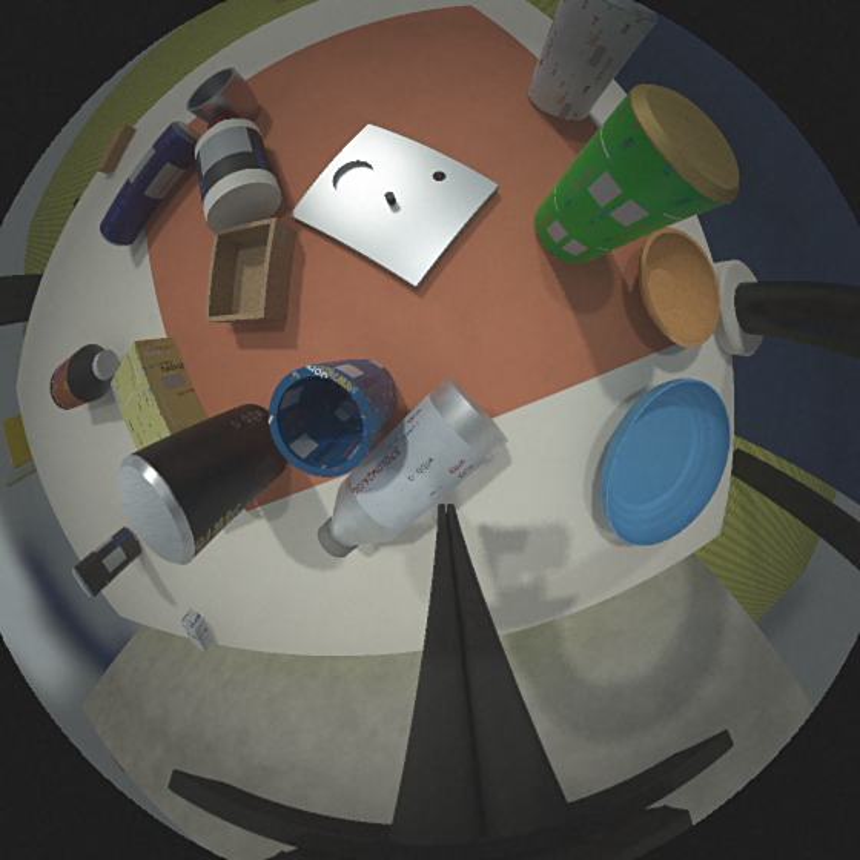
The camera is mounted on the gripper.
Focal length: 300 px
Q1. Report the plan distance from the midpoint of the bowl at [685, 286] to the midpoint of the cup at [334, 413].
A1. Around 246 mm

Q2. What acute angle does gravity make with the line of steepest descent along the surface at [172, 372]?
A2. Around 0 degrees

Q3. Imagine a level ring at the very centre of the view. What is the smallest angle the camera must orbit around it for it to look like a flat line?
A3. Around 73 degrees

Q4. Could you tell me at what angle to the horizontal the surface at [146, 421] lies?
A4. Around 0 degrees

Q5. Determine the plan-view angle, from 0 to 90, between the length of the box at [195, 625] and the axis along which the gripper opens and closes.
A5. Around 73 degrees

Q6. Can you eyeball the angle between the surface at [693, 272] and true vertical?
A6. Around 44 degrees

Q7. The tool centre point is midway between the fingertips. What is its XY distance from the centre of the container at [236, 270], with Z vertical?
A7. Around 185 mm

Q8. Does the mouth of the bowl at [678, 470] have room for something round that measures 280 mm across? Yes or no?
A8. No

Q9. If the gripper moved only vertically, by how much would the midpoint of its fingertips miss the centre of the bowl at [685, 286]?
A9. Around 212 mm

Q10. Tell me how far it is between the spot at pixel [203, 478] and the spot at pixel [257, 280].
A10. Around 147 mm

